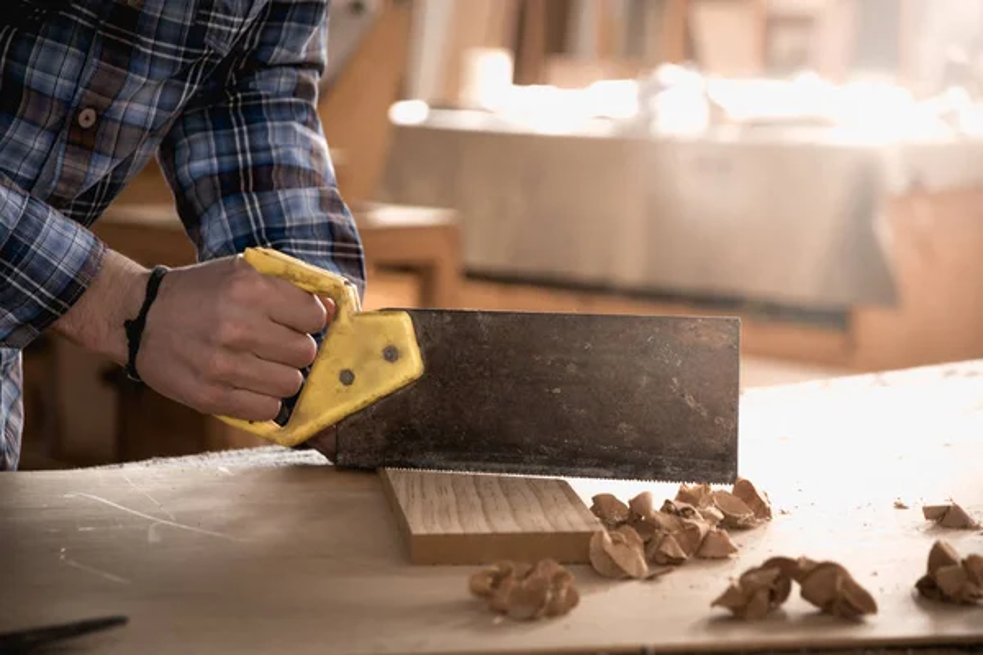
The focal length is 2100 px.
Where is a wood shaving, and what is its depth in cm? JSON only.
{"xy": [810, 582], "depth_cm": 120.6}
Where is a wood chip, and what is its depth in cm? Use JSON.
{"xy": [526, 590], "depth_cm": 119.5}
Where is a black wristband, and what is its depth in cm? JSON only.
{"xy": [141, 321], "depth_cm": 144.5}
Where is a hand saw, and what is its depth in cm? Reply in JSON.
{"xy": [511, 392], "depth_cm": 141.0}
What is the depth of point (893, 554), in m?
1.306
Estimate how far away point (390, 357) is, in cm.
140.5
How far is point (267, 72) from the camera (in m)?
1.627
